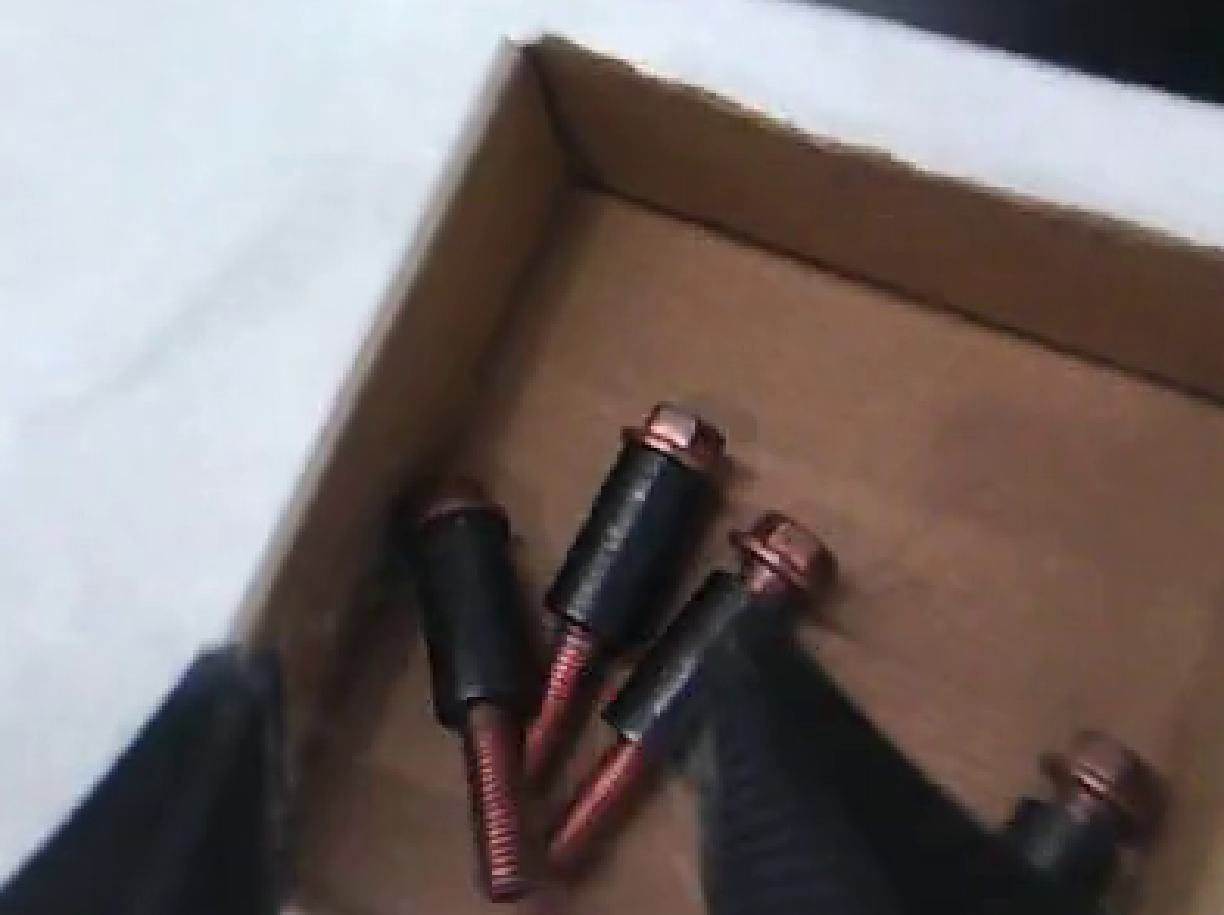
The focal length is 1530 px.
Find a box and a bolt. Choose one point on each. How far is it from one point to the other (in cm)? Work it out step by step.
Box: at (1079, 443), depth ~ 31.8 cm
Bolt: at (636, 536), depth ~ 31.1 cm
Difference across the image ~ 9.4 cm
Depth difference = 31.8 - 31.1 = 0.7 cm
Straight-line distance = sqrt(difference across the image**2 + depth difference**2) = sqrt(9.4**2 + 0.7**2) = 9.4 cm
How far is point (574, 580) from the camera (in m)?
0.312
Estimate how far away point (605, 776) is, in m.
0.305
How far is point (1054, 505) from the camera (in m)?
0.314
